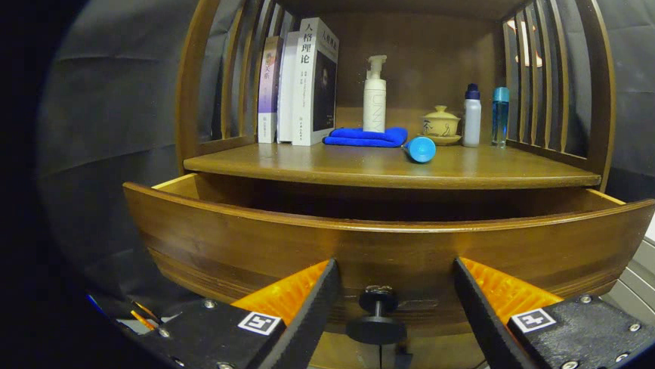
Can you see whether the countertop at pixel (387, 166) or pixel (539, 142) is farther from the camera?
pixel (539, 142)
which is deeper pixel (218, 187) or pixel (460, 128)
pixel (460, 128)
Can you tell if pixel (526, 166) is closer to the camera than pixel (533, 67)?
yes
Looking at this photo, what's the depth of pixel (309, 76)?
38.2 cm
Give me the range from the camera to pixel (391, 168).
25.2 cm
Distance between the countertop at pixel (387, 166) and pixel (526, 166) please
17.6 cm
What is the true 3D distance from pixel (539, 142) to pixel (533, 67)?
16.7 cm
